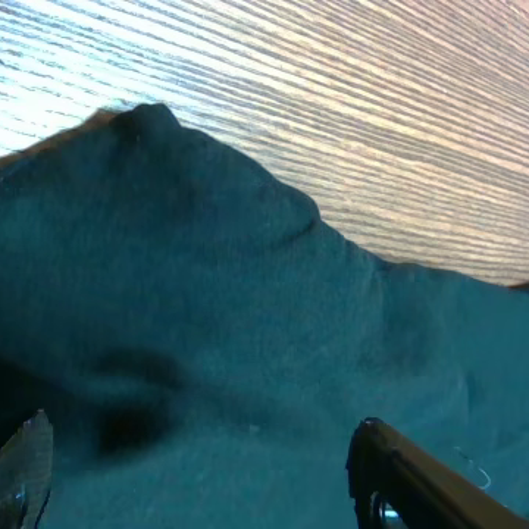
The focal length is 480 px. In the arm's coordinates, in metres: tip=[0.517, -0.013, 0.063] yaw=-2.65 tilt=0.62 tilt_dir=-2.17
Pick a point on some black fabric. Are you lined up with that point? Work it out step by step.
Black fabric: at (132, 293)
Where the gripper would land if lowered vertically: (95, 344)
Offset right in the picture ≈ 0.012 m
Offset up in the picture ≈ 0.015 m
Picture right, in the arm's axes = (cos(yaw), sin(yaw)) = (cos(-2.65), sin(-2.65)) = (-0.882, -0.472)
Picture up, in the arm's axes = (-sin(yaw), cos(yaw)) = (0.472, -0.882)
Move = offset right · picture right + offset up · picture up = 0.012 · (-0.882, -0.472) + 0.015 · (0.472, -0.882) = (-0.004, -0.019) m
New position = tip + move = (0.517, -0.013) + (-0.004, -0.019) = (0.513, -0.032) m
Length of the move = √((-0.004)² + (-0.019)²) = 0.019 m
Lined up (within 0.02 m)? 0.019 < 0.02, so yes
